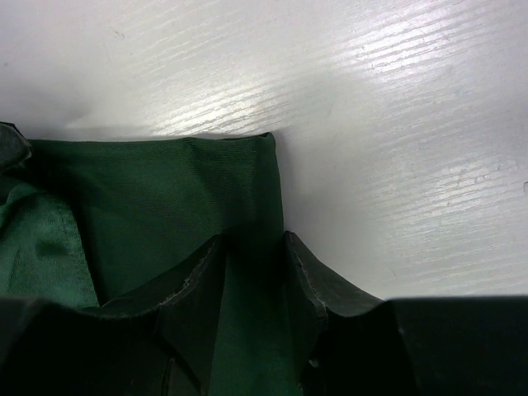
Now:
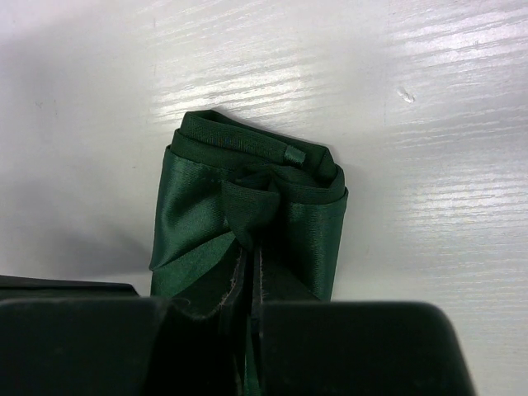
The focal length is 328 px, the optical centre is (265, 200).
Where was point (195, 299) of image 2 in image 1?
on the gripper
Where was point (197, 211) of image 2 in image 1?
moved
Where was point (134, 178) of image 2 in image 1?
out of view
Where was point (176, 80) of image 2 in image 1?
out of view
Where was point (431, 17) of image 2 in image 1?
out of view
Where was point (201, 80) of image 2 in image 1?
out of view
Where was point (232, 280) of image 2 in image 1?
on the gripper
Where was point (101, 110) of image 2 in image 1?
out of view
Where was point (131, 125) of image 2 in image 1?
out of view
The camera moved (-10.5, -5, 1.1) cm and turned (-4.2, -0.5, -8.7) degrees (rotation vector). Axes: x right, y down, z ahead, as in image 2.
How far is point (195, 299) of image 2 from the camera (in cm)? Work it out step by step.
In image 1: it moves with the camera, so can't triangulate
Depth ≈ 7.7 cm
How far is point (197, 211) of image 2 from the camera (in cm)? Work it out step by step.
In image 1: it moved, so can't triangulate
Depth ≈ 14.5 cm
